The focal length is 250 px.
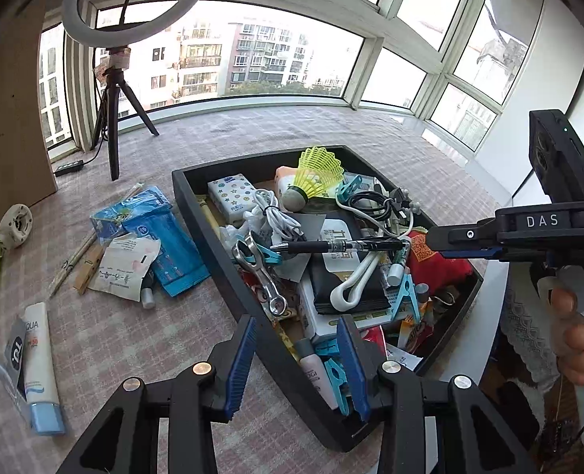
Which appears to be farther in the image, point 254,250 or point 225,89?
point 225,89

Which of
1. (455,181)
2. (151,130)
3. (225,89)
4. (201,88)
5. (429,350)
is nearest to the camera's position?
(429,350)

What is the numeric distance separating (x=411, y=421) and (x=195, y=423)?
60 mm

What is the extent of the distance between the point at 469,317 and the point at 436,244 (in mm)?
256

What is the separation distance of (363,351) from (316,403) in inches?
3.86

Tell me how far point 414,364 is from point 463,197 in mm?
613

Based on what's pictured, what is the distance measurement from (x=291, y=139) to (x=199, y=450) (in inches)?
21.52

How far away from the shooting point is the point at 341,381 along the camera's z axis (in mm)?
180

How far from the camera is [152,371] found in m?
0.170

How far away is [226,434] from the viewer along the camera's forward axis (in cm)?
15.0

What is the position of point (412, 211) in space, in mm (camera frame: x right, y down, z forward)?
(179, -41, 334)

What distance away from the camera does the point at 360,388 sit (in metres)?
0.068

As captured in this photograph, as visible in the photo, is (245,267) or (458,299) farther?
(458,299)

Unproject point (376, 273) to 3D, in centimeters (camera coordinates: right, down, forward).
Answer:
(8.6, 3.7, 24.0)

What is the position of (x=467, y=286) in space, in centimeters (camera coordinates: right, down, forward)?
(25.7, 6.7, 28.7)

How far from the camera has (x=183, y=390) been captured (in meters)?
0.061

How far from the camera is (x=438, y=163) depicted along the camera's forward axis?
2.345 ft

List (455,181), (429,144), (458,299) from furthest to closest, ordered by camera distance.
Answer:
1. (429,144)
2. (455,181)
3. (458,299)

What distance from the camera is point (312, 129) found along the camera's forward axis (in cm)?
58.9

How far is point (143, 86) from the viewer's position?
16.12 inches

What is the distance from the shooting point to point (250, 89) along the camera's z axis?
60.9 centimetres

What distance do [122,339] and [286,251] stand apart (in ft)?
0.602

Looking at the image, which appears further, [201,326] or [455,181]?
[455,181]
